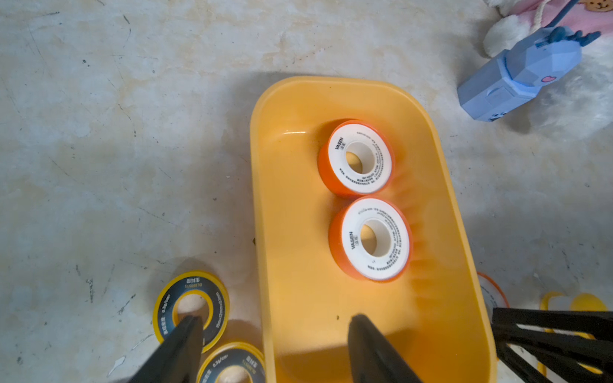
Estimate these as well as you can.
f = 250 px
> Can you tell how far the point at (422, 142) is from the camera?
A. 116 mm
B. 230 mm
B
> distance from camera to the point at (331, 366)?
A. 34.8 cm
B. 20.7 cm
B
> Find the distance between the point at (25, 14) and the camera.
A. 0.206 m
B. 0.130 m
A
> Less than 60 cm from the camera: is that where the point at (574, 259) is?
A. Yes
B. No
A
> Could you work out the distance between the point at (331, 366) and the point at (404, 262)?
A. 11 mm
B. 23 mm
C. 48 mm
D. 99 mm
D
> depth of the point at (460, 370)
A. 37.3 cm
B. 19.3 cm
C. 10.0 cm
B
